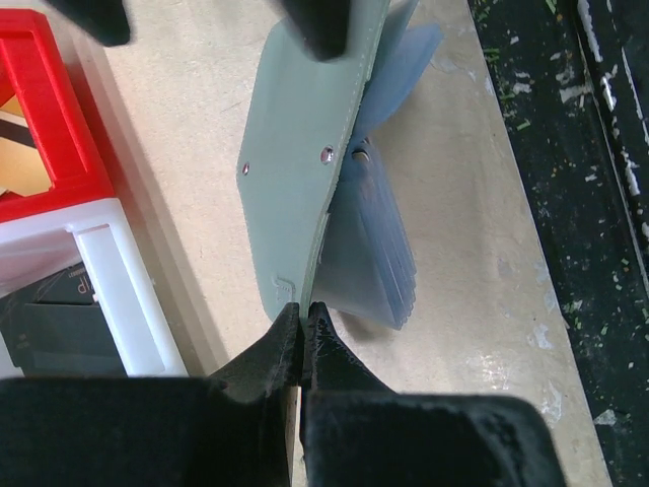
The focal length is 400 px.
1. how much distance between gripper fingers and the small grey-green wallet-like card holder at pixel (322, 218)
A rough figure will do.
4 centimeters.
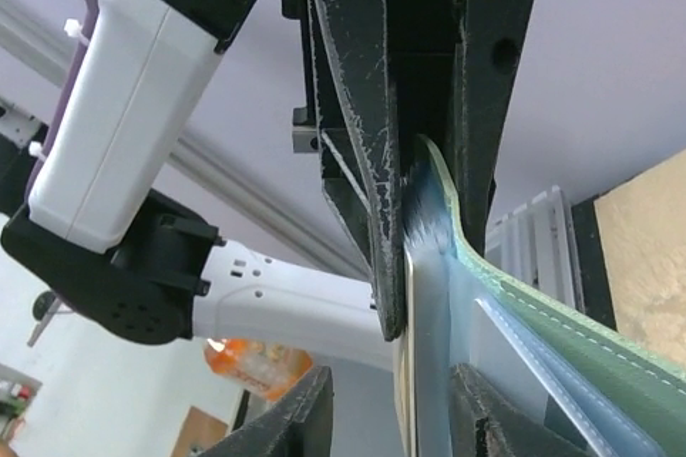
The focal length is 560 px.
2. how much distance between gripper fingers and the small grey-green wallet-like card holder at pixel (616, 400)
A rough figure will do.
6 centimeters.
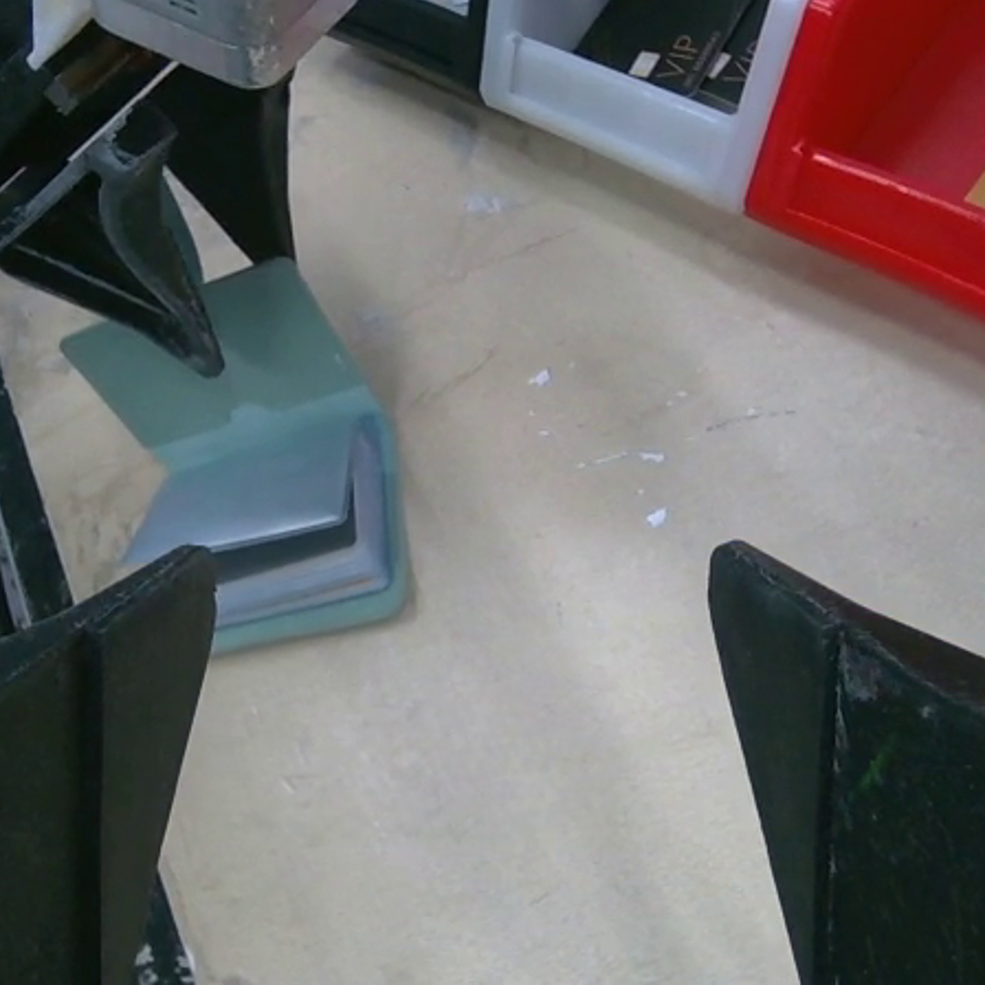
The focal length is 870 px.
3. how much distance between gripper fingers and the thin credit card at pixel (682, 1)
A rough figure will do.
29 centimeters.
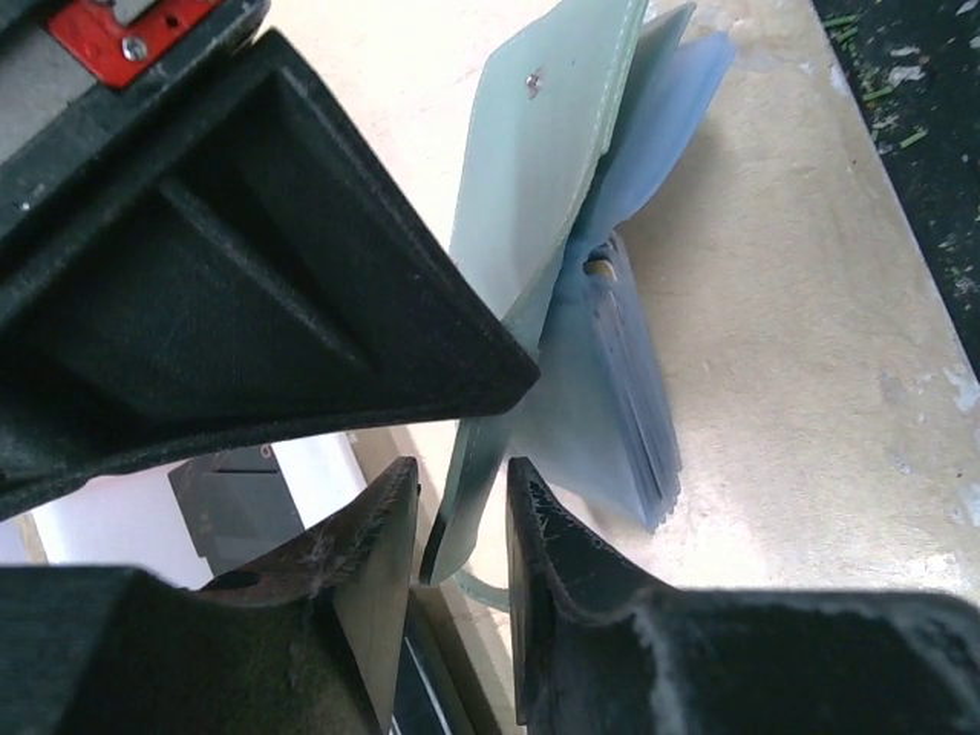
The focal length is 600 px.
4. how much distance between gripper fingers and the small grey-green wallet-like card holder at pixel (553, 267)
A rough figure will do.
5 centimeters.
